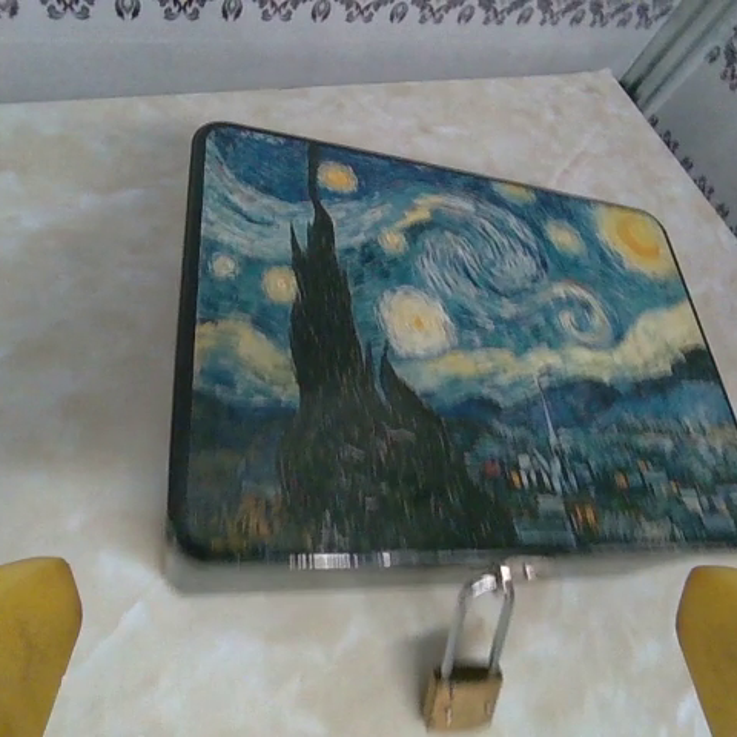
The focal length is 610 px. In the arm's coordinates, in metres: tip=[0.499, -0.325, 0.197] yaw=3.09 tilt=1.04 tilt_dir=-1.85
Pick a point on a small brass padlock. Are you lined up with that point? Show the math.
Small brass padlock: pixel (464, 693)
Where the gripper would land if lowered straight down: (212, 676)
Gap right in the picture ≈ 0.096 m
Gap up in the picture ≈ -0.004 m
Picture right, in the arm's axes = (cos(yaw), sin(yaw)) = (cos(3.09), sin(3.09)) = (-0.999, 0.052)
Picture up, in the arm's axes = (-sin(yaw), cos(yaw)) = (-0.052, -0.999)
Move = gap right * picture right + gap up * picture up = 0.096 * (-0.999, 0.052) + (-0.004) * (-0.052, -0.999) = (-0.096, 0.009) m
New position = tip + move = (0.499, -0.325) + (-0.096, 0.009) = (0.403, -0.316) m
Distance to move = sqrt((-0.096)^2 + 0.009^2) = 0.096 m
Lined up (within 0.02 m)? 0.096 >= 0.02, so no
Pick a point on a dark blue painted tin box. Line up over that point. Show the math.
Dark blue painted tin box: pixel (446, 340)
Where the gripper would land if lowered straight down: (212, 676)
Gap right in the picture ≈ 0.060 m
Gap up in the picture ≈ 0.114 m
Picture right, in the arm's axes = (cos(yaw), sin(yaw)) = (cos(3.09), sin(3.09)) = (-0.999, 0.052)
Picture up, in the arm's axes = (-sin(yaw), cos(yaw)) = (-0.052, -0.999)
Move = gap right * picture right + gap up * picture up = 0.060 * (-0.999, 0.052) + 0.114 * (-0.052, -0.999) = (-0.066, -0.111) m
New position = tip + move = (0.499, -0.325) + (-0.066, -0.111) = (0.433, -0.436) m
Distance to move = sqrt((-0.066)^2 + (-0.111)^2) = 0.129 m
Already lined up (within 0.02 m)? 0.129 >= 0.02, so no
